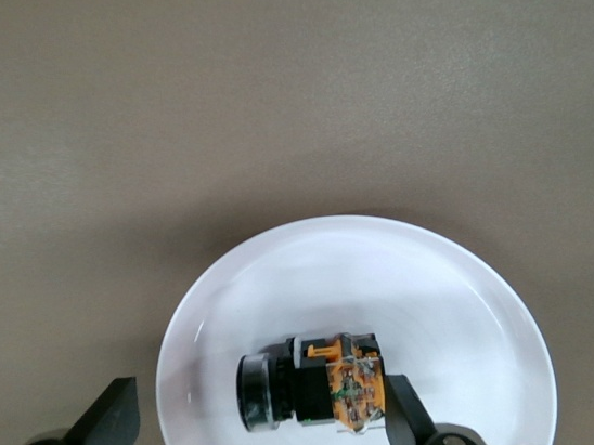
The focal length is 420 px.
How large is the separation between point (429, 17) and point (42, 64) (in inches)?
7.27

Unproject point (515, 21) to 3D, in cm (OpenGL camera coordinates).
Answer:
(9.4, 8.7, -18.2)

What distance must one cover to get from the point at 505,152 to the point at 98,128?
194mm

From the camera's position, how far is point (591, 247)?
19.3cm

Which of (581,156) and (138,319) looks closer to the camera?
(581,156)

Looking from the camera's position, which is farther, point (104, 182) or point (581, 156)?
point (104, 182)

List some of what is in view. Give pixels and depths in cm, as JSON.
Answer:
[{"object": "switch", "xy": [307, 388], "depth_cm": 18.4}]

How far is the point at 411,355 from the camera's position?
205 mm

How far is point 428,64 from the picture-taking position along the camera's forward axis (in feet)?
0.617

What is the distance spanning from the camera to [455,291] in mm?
195

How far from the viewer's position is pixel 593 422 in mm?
206

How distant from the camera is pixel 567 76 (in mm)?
184

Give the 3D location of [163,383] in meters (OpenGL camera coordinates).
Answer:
(-0.066, -0.080, -0.204)

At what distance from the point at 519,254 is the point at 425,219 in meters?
0.047

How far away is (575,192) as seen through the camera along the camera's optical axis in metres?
0.191

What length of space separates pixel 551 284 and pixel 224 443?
183 mm

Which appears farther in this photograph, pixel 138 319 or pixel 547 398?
pixel 138 319

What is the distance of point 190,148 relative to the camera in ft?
0.668
